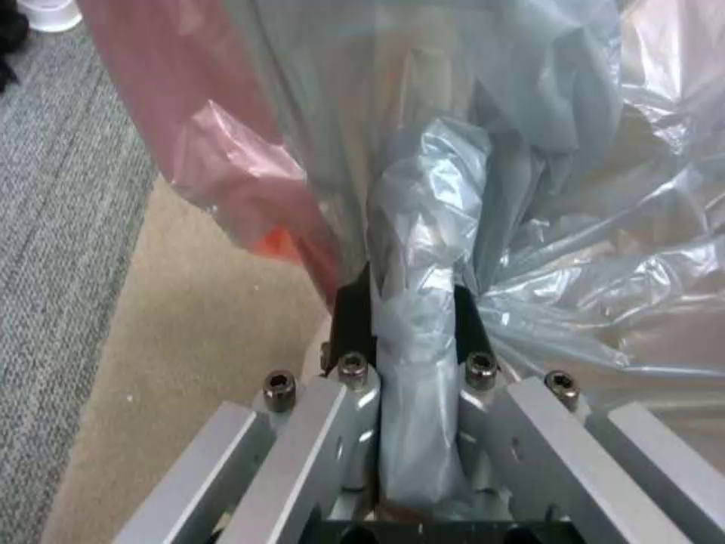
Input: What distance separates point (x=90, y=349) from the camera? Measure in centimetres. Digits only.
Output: 35.5
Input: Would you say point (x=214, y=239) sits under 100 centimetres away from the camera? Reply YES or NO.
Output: YES
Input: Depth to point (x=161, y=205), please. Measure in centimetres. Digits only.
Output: 42.6
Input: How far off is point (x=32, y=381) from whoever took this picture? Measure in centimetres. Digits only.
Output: 33.5
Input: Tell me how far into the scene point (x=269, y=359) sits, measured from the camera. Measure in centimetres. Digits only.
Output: 38.2
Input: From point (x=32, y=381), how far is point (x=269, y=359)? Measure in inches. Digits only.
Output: 8.3
